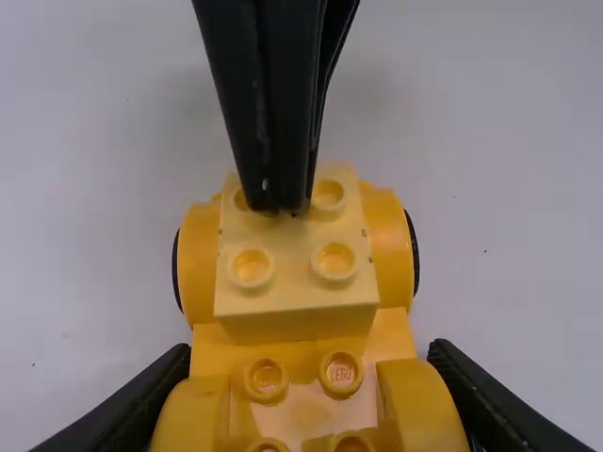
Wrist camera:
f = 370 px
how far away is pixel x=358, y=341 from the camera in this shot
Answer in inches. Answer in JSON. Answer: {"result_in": 3.2}
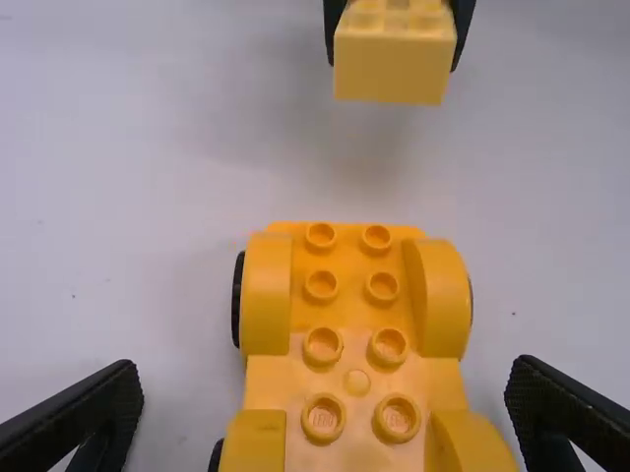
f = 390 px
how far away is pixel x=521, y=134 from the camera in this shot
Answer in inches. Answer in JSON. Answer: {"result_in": 7.5}
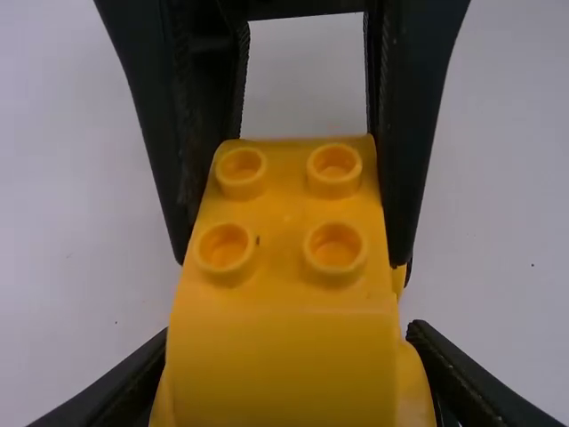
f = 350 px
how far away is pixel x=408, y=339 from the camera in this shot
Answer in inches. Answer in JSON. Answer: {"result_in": 3.3}
